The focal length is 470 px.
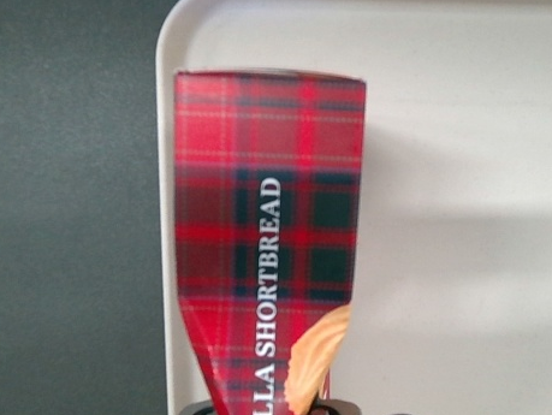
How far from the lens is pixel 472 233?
213 mm

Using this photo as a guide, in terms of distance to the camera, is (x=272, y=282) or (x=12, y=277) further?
(x=12, y=277)

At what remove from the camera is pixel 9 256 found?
0.220 m

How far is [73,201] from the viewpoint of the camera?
0.217m

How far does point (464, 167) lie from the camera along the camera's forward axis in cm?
21.1

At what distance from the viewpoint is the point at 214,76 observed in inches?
3.87

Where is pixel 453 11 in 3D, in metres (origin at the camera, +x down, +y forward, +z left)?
(-0.087, 0.206, -0.080)

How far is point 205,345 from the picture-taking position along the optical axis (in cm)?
10.6

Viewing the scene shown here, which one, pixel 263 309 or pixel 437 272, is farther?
pixel 437 272

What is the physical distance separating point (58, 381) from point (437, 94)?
8.72 inches

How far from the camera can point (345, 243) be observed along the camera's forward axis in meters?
0.103

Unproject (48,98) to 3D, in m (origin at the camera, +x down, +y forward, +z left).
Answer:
(-0.048, 0.214, 0.100)

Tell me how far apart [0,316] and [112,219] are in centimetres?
7.0

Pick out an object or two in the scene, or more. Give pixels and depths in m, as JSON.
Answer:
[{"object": "red tartan cookie box", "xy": [268, 255], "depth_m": 0.103}]

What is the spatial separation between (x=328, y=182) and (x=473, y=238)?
0.140 meters

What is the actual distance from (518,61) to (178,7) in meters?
0.152

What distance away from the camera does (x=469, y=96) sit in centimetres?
20.9
